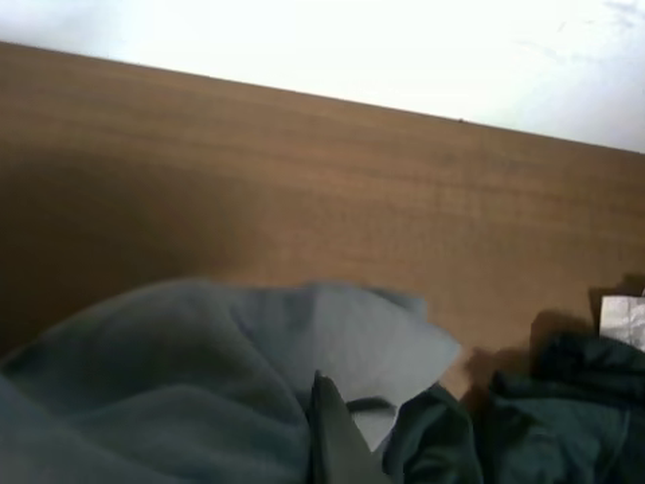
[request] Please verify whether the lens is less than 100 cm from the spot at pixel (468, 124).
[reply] Yes.
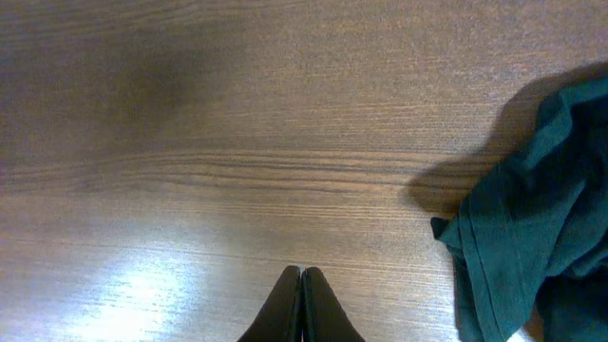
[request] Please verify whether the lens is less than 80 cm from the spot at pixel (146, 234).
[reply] Yes.
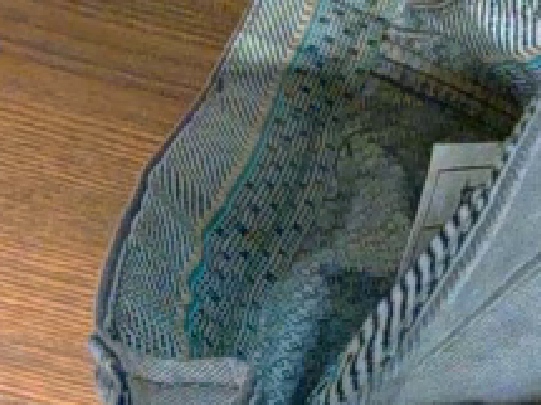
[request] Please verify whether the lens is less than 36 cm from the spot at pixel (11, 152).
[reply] Yes.
